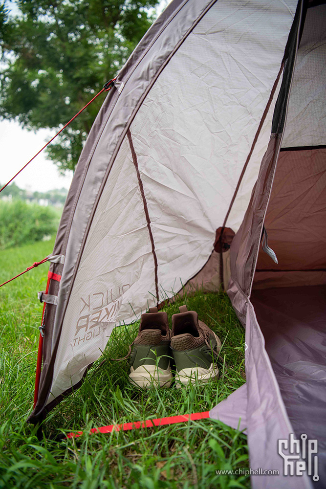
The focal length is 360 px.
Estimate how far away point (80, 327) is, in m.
0.782
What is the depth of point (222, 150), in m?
1.149
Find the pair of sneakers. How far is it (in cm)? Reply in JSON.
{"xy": [173, 346], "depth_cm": 85.1}
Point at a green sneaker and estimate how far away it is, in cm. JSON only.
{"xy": [193, 348], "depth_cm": 84.0}
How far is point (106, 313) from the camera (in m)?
0.868
